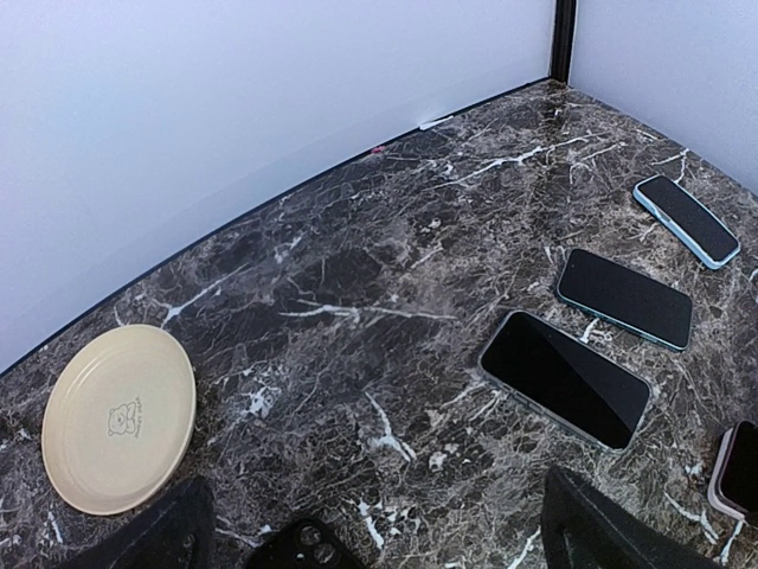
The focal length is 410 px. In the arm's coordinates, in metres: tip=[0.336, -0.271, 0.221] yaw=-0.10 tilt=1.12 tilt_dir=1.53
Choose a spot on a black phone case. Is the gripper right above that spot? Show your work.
Black phone case: pixel (303, 545)
Where the gripper would land: (412, 547)
Error right in the picture ≈ -0.080 m
Error up in the picture ≈ 0.001 m
Picture right, in the arm's axes = (cos(yaw), sin(yaw)) = (cos(-0.10), sin(-0.10)) = (0.995, -0.100)
Picture up, in the arm's axes = (-sin(yaw), cos(yaw)) = (0.100, 0.995)
Move = error right × picture right + error up × picture up = -0.080 × (0.995, -0.100) + 0.001 × (0.100, 0.995) = (-0.080, 0.009) m
Target = tip + move = (0.336, -0.271) + (-0.080, 0.009) = (0.256, -0.262) m
Distance to move = √((-0.080)² + 0.009²) = 0.081 m
Lined up (within 0.02 m)? 0.081 ≥ 0.02, so no
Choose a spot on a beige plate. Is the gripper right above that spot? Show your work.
Beige plate: pixel (120, 414)
Where the gripper would land: (412, 547)
Error right in the picture ≈ -0.281 m
Error up in the picture ≈ 0.104 m
Picture right, in the arm's axes = (cos(yaw), sin(yaw)) = (cos(-0.10), sin(-0.10)) = (0.995, -0.100)
Picture up, in the arm's axes = (-sin(yaw), cos(yaw)) = (0.100, 0.995)
Move = error right × picture right + error up × picture up = -0.281 × (0.995, -0.100) + 0.104 × (0.100, 0.995) = (-0.269, 0.132) m
Target = tip + move = (0.336, -0.271) + (-0.269, 0.132) = (0.067, -0.139) m
Distance to move = √((-0.269)² + 0.132²) = 0.300 m
Lined up (within 0.02 m)? 0.300 ≥ 0.02, so no
